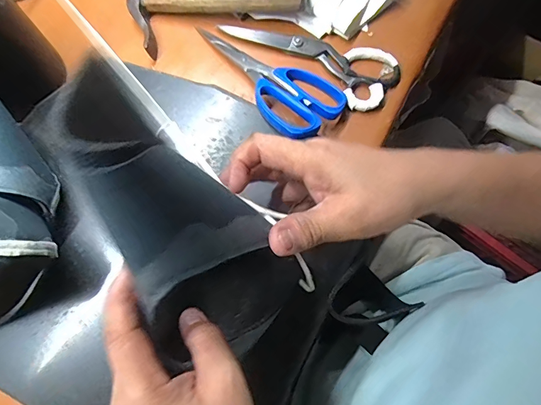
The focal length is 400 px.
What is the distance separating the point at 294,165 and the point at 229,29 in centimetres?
23.3

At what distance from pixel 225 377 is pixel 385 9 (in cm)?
39.0

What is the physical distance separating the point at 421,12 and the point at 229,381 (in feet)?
1.33

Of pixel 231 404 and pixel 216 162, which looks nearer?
pixel 231 404

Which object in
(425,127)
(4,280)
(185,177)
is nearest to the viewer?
(185,177)

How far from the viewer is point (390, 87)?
0.40 meters

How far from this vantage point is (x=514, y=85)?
0.74 meters

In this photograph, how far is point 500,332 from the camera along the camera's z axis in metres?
0.26

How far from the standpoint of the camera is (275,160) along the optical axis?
0.26 m

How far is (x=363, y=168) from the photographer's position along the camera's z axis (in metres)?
0.25

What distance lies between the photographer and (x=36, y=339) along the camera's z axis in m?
0.33

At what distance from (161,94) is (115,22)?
0.12 m

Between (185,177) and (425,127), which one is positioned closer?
(185,177)

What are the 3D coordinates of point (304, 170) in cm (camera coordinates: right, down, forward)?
(2.2, -2.0, 25.4)

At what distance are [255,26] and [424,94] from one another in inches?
8.44

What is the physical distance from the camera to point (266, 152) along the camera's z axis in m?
0.26

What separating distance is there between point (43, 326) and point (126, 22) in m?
0.31

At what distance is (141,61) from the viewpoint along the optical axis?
40.6 centimetres

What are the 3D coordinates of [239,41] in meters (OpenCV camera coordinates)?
(-0.032, -0.166, 0.410)

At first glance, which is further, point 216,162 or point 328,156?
point 216,162

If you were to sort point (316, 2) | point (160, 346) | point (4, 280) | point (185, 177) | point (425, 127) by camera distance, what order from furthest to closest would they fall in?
1. point (425, 127)
2. point (316, 2)
3. point (4, 280)
4. point (160, 346)
5. point (185, 177)

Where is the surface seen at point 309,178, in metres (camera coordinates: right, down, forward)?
(0.025, -0.016, 0.255)

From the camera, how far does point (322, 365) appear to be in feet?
1.33
